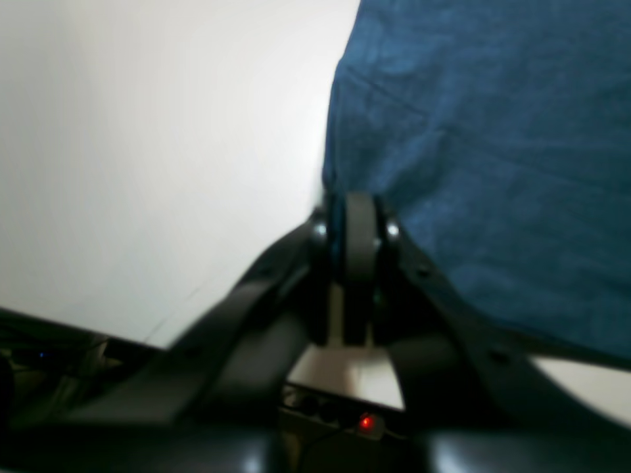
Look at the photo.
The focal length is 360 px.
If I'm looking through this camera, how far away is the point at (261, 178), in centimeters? Maybe 17.5cm.
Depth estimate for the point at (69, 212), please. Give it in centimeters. The depth is 17.7cm.
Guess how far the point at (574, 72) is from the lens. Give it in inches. 7.1in or so.
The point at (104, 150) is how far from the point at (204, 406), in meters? It comes to 0.172m.
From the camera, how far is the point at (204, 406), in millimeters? I'd estimate 54mm.
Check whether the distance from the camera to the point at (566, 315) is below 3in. No
